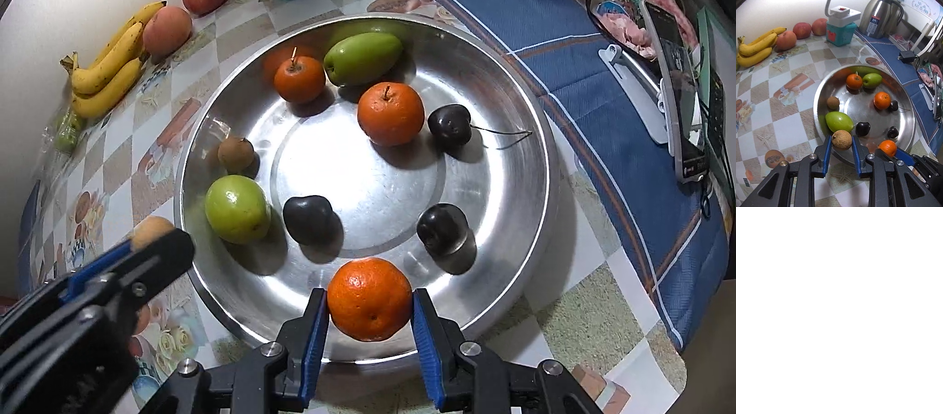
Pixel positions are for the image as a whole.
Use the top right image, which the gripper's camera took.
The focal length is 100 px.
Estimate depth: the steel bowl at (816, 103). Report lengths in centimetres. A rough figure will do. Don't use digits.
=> seventeen centimetres
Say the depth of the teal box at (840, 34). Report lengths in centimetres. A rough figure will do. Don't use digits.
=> twenty-five centimetres
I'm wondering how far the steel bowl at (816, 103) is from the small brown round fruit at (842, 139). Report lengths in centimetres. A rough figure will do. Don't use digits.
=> nine centimetres
